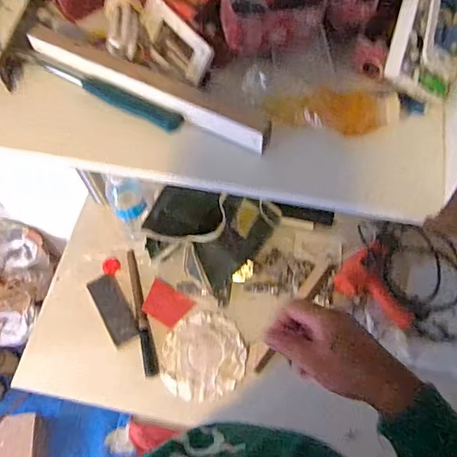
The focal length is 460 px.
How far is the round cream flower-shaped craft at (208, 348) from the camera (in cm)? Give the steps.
Edges: (202, 307), (202, 402)
Actual size ≈ 21.0 cm
Size in the image = 402 - 307 = 95 px
Depth = focal length × actual size / size in the image = 460 × 21.0 / 95 = 101.7 cm
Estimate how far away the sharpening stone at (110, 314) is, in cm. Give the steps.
Edges: (98, 277), (128, 341)
Actual size ≈ 16.6 cm
Size in the image = √((128 - 98)² + (341 - 277)²) = 71 px
Depth = focal length × actual size / size in the image = 460 × 16.6 / 71 = 107.5 cm
